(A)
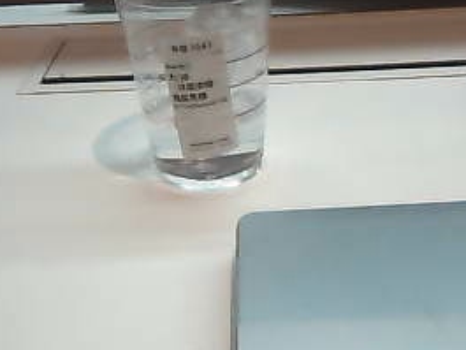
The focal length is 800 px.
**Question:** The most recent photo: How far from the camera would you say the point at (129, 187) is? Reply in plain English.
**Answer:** The point at (129, 187) has a depth from the camera of 460 millimeters.

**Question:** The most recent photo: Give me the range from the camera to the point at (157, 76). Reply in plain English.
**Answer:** The camera is separated from the point at (157, 76) by 417 millimeters.

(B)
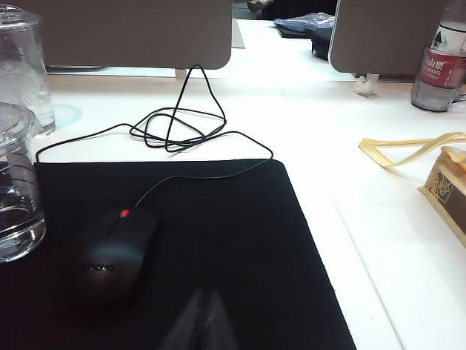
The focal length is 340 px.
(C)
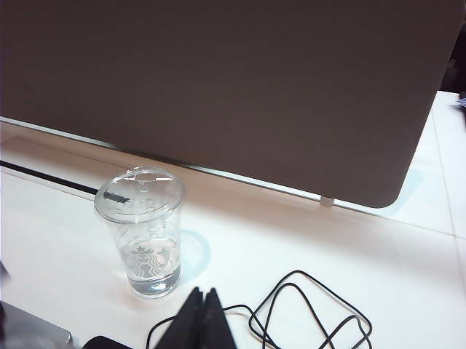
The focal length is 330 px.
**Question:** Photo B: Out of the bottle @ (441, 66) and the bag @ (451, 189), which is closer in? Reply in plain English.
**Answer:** Of the bottle @ (441, 66) and the bag @ (451, 189), the camera is closer to the bag.

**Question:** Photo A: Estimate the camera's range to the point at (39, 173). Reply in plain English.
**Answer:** The camera is separated from the point at (39, 173) by 483 millimeters.

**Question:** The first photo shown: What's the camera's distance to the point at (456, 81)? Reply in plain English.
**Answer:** From the lens, the point at (456, 81) is about 564 millimeters away.

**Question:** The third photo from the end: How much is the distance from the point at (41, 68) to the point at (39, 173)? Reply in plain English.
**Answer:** The real-world distance between the point at (41, 68) and the point at (39, 173) is approximately 178 millimeters.

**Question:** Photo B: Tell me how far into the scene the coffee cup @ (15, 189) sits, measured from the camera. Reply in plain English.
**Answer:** The distance from the camera to the coffee cup @ (15, 189) is 257 millimeters.

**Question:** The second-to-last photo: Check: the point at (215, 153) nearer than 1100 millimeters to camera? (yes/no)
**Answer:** yes

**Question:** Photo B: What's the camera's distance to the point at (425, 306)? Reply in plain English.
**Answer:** The range from the camera to the point at (425, 306) is 255 millimeters.

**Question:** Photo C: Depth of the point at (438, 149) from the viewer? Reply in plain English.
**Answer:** The z-distance from the camera to the point at (438, 149) is 748 millimeters.

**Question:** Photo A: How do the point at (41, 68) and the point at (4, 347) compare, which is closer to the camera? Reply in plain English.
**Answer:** Between the point at (41, 68) and the point at (4, 347), the one more in the foreground is the point at (4, 347).

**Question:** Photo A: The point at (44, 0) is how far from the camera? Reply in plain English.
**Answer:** The point at (44, 0) is at a depth of 703 millimeters.

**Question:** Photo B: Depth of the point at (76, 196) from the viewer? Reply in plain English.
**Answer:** The distance between the camera and the point at (76, 196) comes out to 351 millimeters.

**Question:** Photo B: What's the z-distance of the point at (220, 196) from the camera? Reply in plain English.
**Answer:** The depth of the point at (220, 196) is 357 millimeters.

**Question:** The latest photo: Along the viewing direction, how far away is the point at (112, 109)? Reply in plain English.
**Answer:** The distance between the lens and the point at (112, 109) is 627 millimeters.

